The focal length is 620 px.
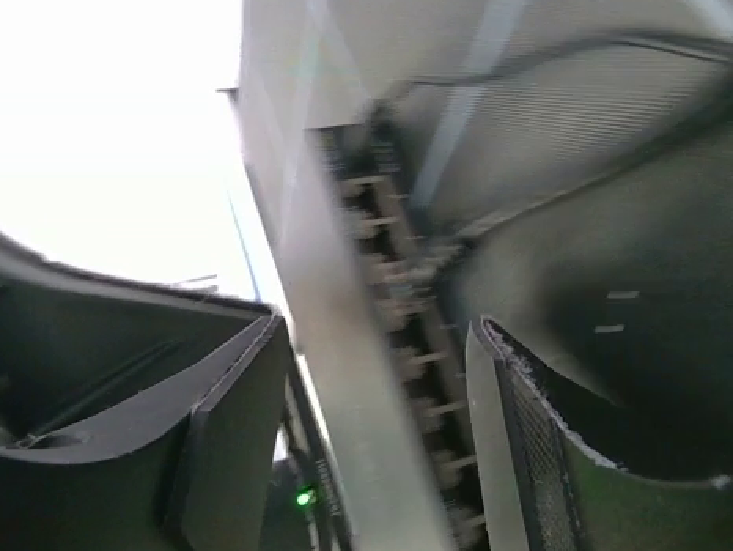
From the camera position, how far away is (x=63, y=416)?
17.0 cm

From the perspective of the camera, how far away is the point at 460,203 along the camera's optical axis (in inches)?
6.45

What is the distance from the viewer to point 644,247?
4.18 inches

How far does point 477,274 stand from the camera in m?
0.16

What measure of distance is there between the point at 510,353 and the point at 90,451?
0.07 m

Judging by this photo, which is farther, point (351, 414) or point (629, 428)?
point (351, 414)

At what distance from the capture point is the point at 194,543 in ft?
0.26

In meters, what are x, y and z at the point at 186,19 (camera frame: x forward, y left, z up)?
(0.424, 0.125, 0.178)

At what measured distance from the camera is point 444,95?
0.527 ft

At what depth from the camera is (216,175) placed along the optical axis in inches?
22.91

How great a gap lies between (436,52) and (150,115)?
0.39m

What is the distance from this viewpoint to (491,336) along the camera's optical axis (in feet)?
0.41

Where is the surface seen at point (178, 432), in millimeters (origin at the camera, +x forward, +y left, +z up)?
(78, 23, -19)

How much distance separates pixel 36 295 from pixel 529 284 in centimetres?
12.6

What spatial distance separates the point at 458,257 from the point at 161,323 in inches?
3.39

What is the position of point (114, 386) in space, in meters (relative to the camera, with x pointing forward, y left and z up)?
(0.175, 0.071, -0.031)

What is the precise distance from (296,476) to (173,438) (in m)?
0.32

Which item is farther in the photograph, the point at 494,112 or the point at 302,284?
the point at 302,284

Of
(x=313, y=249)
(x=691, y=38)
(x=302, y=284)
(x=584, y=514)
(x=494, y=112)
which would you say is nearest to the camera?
(x=584, y=514)

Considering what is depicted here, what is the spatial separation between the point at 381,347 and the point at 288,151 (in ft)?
0.61

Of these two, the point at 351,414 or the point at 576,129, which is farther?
the point at 351,414

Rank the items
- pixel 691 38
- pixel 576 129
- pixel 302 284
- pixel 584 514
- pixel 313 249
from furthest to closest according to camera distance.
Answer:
1. pixel 302 284
2. pixel 313 249
3. pixel 576 129
4. pixel 691 38
5. pixel 584 514

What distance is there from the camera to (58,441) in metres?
0.07
